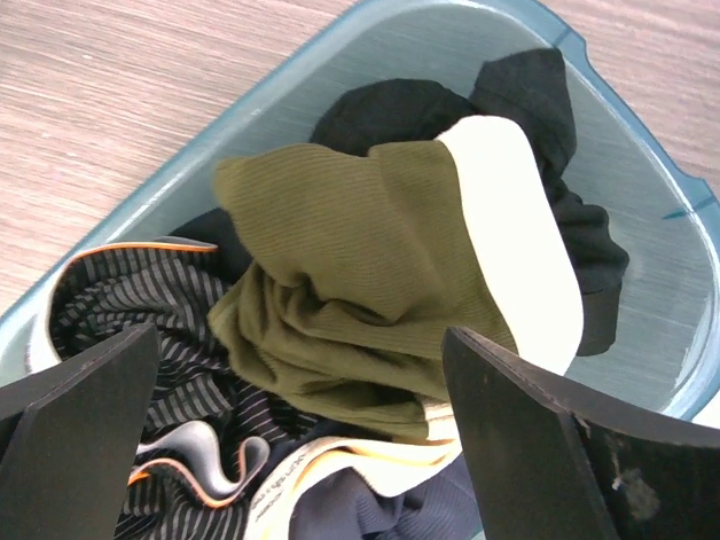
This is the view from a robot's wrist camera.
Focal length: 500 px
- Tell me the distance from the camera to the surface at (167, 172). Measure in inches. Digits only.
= 9.0
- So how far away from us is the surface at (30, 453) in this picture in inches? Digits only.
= 3.0
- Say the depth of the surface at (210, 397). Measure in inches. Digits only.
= 8.3
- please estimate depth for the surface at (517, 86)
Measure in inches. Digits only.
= 9.0
